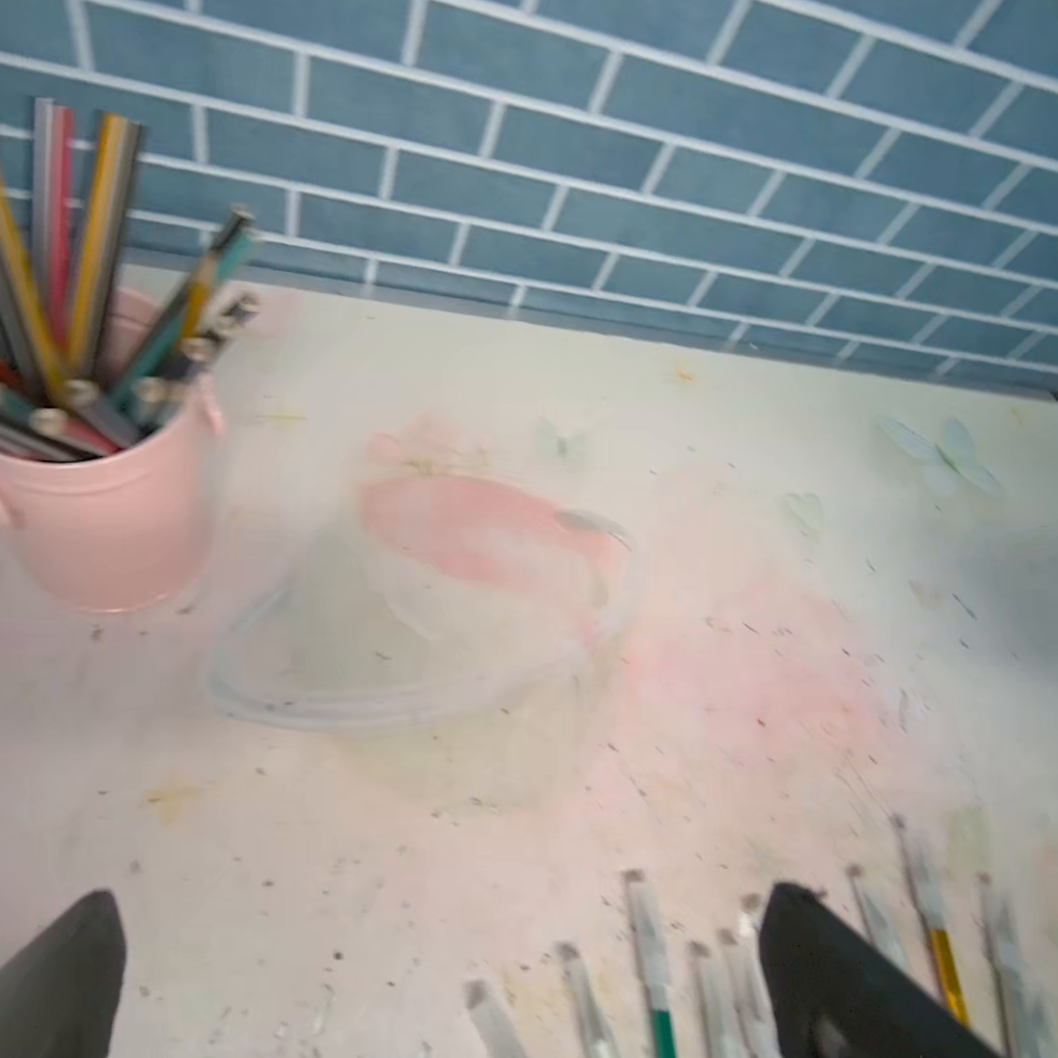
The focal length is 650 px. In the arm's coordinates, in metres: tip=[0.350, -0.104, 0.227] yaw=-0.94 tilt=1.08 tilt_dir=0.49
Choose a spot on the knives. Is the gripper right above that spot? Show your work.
Knives: at (652, 953)
Going straight down, the gripper lands at: (306, 955)
Gap right in the image ≈ 0.159 m
Gap up in the image ≈ 0.002 m
Image right, in the arm's axes = (cos(yaw), sin(yaw)) = (cos(-0.94), sin(-0.94)) = (0.590, -0.808)
Image up, in the arm's axes = (-sin(yaw), cos(yaw)) = (0.808, 0.590)
Move = gap right × image right + gap up × image up = 0.159 × (0.590, -0.808) + 0.002 × (0.808, 0.590) = (0.095, -0.127) m
Target = tip + move = (0.350, -0.104) + (0.095, -0.127) = (0.445, -0.231) m
Distance to move = √(0.095² + (-0.127)²) = 0.159 m
Lined up (within 0.02 m)? 0.159 ≥ 0.02, so no
